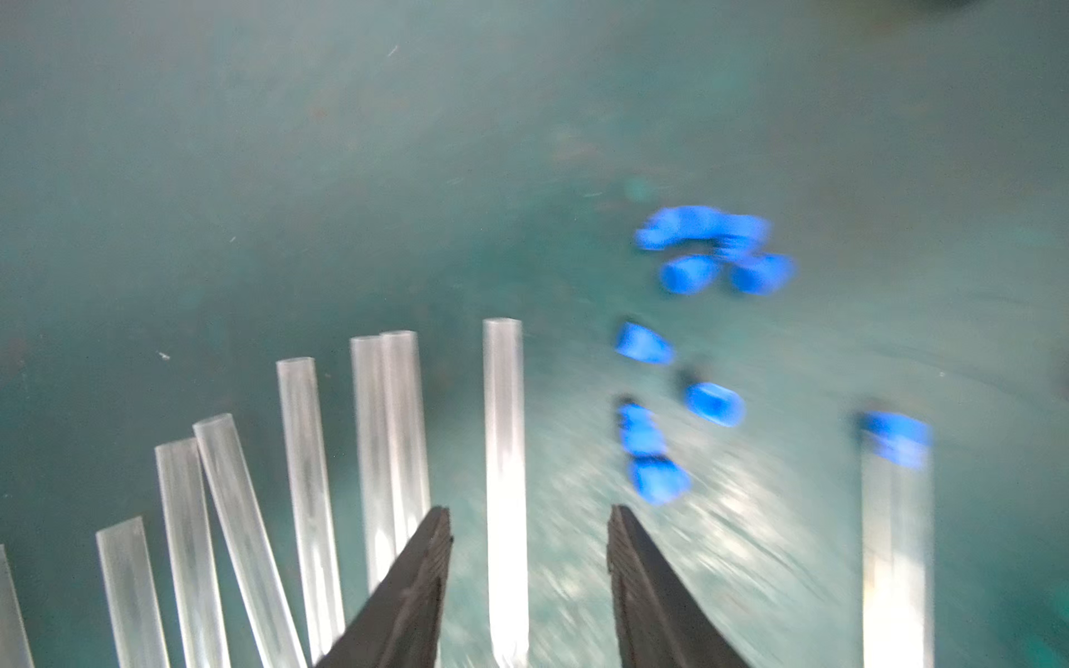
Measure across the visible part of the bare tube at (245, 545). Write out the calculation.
Actual size: about 1.9 cm
Edges: (228, 551), (267, 539)
Size in pixels = sqrt((267 - 228)^2 + (551 - 539)^2) = 41 px
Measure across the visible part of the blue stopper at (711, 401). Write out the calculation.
Actual size: about 3.1 cm
Edges: (686, 391), (744, 415)
Size in pixels = sqrt((744 - 686)^2 + (415 - 391)^2) = 63 px
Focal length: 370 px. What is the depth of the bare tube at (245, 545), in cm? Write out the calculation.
Distance = focal length * actual size / size in pixels = 370 * 1.9 / 41 = 17.1 cm
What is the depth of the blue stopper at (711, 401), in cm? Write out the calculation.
Distance = focal length * actual size / size in pixels = 370 * 3.1 / 63 = 18.2 cm
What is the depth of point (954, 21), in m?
0.212
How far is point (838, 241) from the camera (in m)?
0.198
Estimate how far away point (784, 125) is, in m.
0.206
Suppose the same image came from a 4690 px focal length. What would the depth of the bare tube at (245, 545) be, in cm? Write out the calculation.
Distance = focal length * actual size / size in pixels = 4690 * 1.9 / 41 = 217.3 cm
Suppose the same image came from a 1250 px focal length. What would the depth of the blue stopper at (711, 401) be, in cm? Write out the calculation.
Distance = focal length * actual size / size in pixels = 1250 * 3.1 / 63 = 61.5 cm
